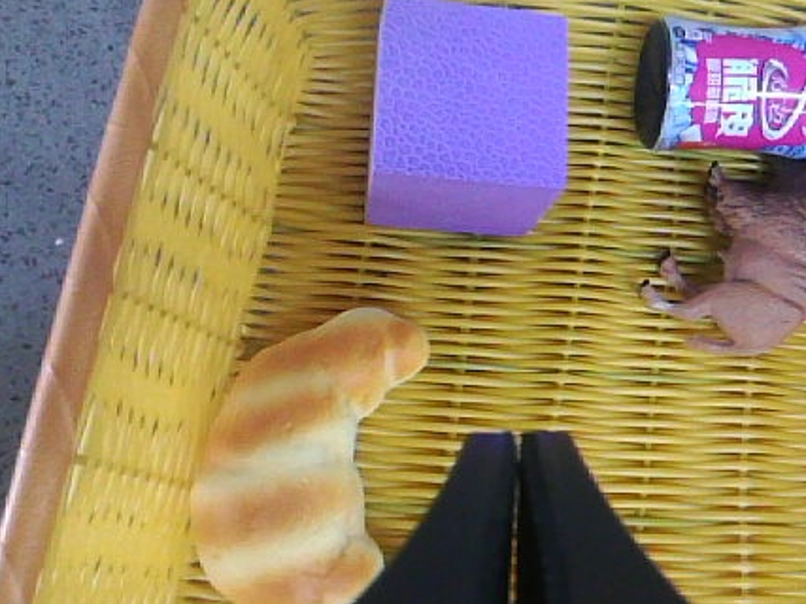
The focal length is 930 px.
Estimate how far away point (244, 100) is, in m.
0.318
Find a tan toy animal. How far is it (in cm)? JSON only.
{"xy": [793, 257], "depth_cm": 32.2}
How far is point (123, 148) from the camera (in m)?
0.266
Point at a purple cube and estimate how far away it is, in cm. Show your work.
Location: (470, 125)
Edge pixels: (463, 230), (480, 6)
Span in the image = √((480 - 463)² + (230 - 6)²) = 225 px
Physical span ≈ 7.6 cm
Distance from the camera = focal length × physical span / span in the image = 930 × 7.6 / 225 = 31.4 cm
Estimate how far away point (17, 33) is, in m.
0.345
